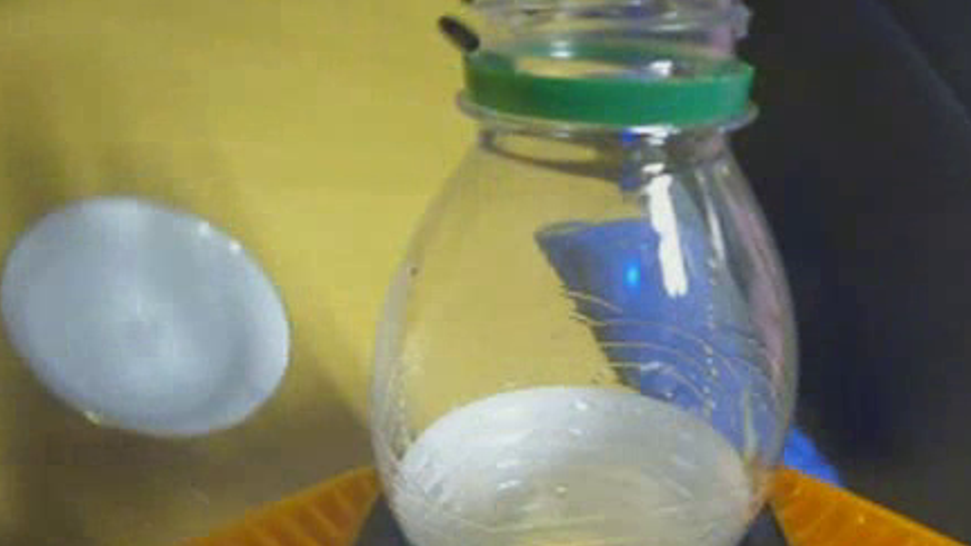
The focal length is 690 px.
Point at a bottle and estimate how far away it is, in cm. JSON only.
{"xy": [583, 378], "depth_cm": 8.8}
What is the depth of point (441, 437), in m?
0.094
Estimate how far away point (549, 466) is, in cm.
9.1
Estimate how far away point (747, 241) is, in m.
0.093
